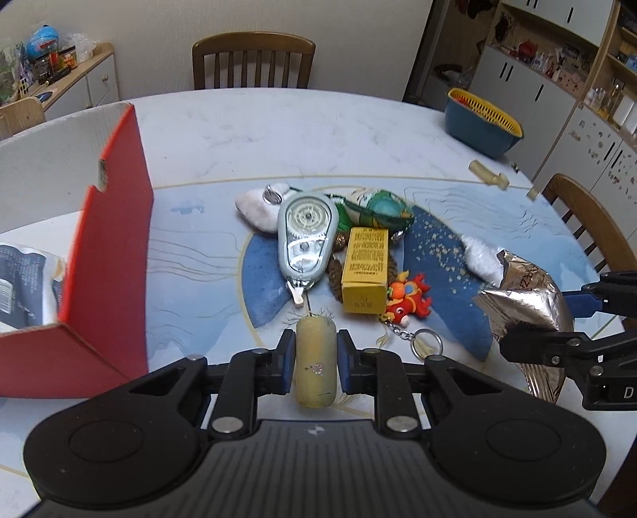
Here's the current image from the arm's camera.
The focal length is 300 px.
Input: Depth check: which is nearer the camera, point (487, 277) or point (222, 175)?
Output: point (487, 277)
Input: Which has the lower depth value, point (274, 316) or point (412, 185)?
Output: point (274, 316)
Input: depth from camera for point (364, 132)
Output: 17.0 in
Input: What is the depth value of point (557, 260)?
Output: 13.1 in
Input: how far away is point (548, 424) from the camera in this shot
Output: 1.8 in
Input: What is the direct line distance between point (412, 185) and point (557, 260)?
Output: 9.9 in
